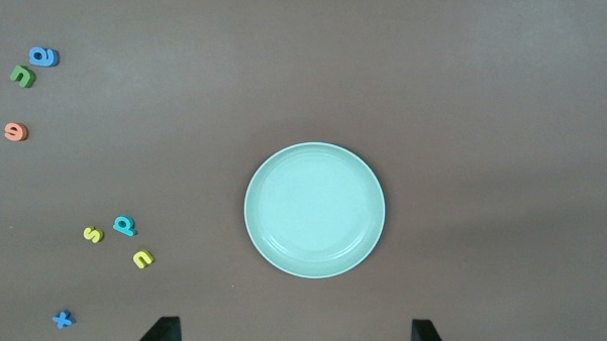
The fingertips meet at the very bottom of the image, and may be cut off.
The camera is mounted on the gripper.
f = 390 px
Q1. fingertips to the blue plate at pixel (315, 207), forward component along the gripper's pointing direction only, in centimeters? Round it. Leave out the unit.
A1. 41

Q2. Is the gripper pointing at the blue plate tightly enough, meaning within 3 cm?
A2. yes

